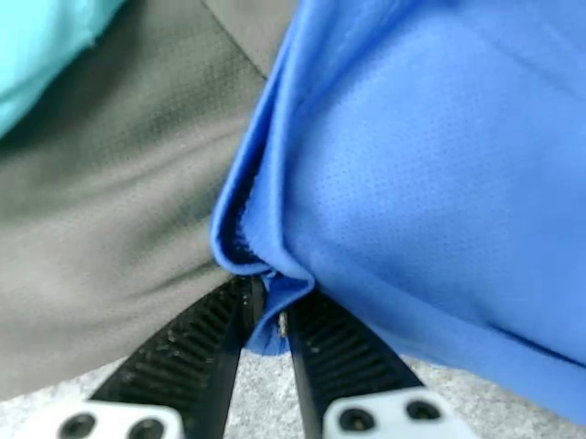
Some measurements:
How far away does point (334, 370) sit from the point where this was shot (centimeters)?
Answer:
8.5 centimeters.
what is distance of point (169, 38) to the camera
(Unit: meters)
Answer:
0.102 meters.
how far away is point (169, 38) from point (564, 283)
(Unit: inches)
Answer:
4.9 inches.
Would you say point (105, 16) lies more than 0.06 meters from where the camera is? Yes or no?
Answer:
Yes.
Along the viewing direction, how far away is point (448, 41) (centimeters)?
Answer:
9.8 centimeters.
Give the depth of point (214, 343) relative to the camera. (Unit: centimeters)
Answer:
9.3 centimeters.
